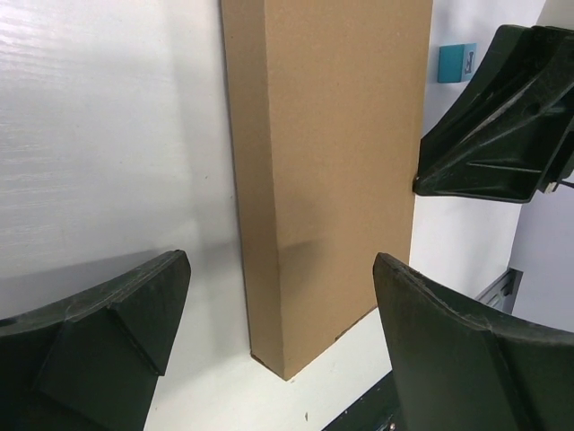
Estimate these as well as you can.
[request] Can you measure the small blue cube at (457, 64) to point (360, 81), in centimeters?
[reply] about 17.1 centimeters
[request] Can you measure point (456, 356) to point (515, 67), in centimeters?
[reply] about 22.6 centimeters
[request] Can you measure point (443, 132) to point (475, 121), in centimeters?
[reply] about 2.1 centimeters
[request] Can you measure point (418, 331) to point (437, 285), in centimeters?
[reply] about 1.6 centimeters
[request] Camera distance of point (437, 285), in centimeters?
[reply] about 10.6 centimeters
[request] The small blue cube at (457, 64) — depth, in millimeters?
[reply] about 283 millimeters
